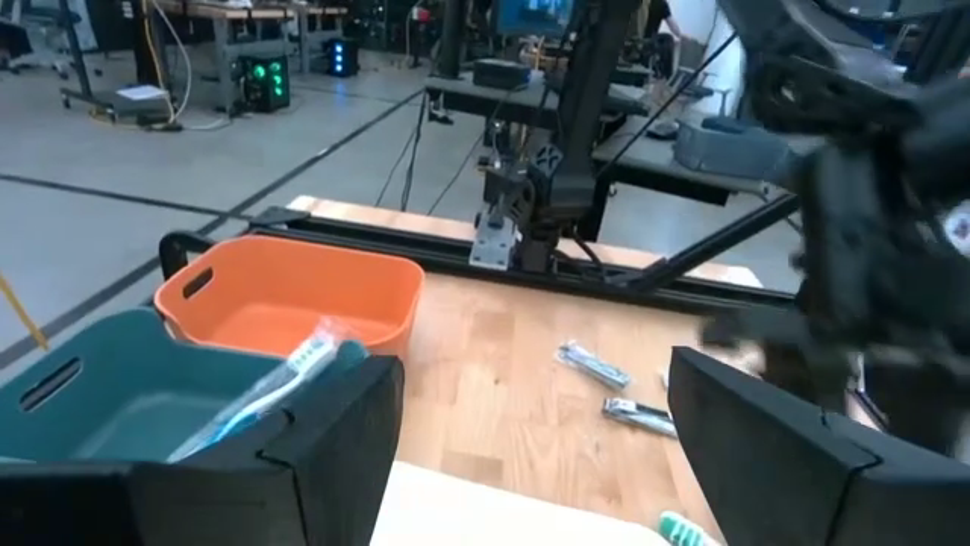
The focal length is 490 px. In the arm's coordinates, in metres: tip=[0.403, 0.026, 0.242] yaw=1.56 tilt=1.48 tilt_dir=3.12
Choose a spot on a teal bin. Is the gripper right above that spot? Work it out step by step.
Teal bin: pixel (126, 389)
Spot straight below the gripper: below the picture
Offset right in the picture ≈ -0.265 m
Offset up in the picture ≈ 0.204 m
Picture right, in the arm's axes = (cos(yaw), sin(yaw)) = (cos(1.56), sin(1.56)) = (0.011, 1.000)
Picture up, in the arm's axes = (-sin(yaw), cos(yaw)) = (-1.000, 0.011)
Move = offset right · picture right + offset up · picture up = -0.265 · (0.011, 1.000) + 0.204 · (-1.000, 0.011) = (-0.207, -0.263) m
Goal = tip + move = (0.403, 0.026) + (-0.207, -0.263) = (0.196, -0.237) m
Distance to move = √((-0.207)² + (-0.263)²) = 0.335 m
Lined up (within 0.02 m)? 0.335 ≥ 0.02, so no
